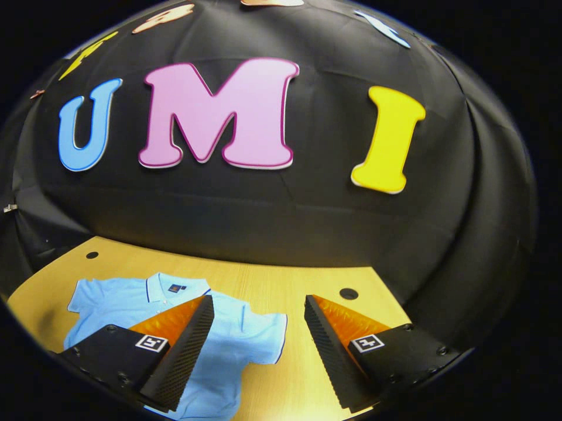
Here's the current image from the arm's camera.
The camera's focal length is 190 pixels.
Report the point-to-point distance between the spot at pixel column 274, row 284 and the spot at pixel column 391, row 300. Measure in centimetres. Roughly is fine. ~33 centimeters
What's the distance to the spot at pixel column 155, row 109 from the camera position, in centimetres? Roughly is fine. ~31 centimeters
How much distance separates the camera from the spot at pixel column 187, row 104, in centimetres? Roughly is fine. ~32 centimeters
Checking: how far is the spot at pixel column 274, row 284 from my camera right now, in centimetres? Roughly is fine. ~45 centimeters
Tell me the distance from the camera to the spot at pixel column 353, row 218. Measure in centimetres. Roughly is fine. ~47 centimeters
Please tell me the depth of the spot at pixel column 391, row 300 as seen from the camera. Measure in centimetres. Roughly is fine. ~38 centimeters
Estimate how far from the lens the spot at pixel column 363, row 209 is. Measure in centimetres. Roughly is fine. ~46 centimeters
